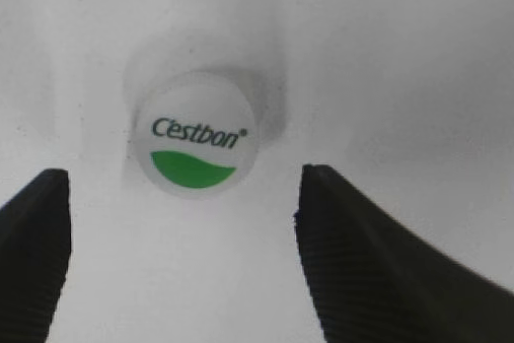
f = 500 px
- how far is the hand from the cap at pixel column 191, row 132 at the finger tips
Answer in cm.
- 2.0 cm
